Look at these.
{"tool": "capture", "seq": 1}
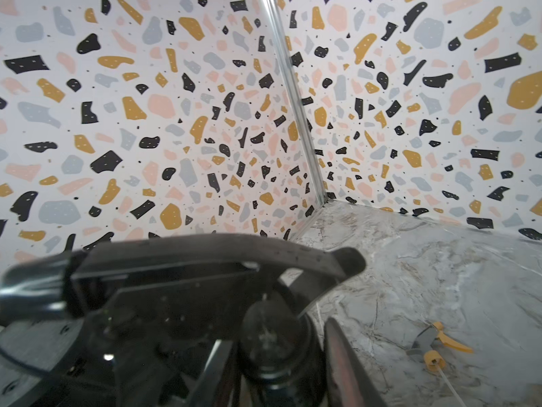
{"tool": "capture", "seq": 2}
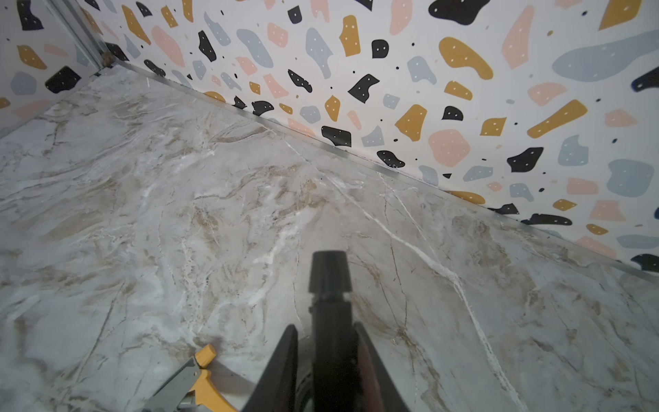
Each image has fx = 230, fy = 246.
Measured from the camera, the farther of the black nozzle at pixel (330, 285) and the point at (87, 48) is the point at (87, 48).
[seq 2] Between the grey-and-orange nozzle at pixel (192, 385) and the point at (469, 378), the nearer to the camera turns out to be the grey-and-orange nozzle at pixel (192, 385).
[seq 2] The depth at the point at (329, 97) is 35.5 centimetres.
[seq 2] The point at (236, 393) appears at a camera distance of 22.7 centimetres.
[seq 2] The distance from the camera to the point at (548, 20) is 20.4 centimetres.
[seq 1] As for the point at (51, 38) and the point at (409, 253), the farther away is the point at (409, 253).
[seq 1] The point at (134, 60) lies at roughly 53.2 centimetres from the camera.
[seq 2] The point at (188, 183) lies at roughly 33.9 centimetres from the camera.
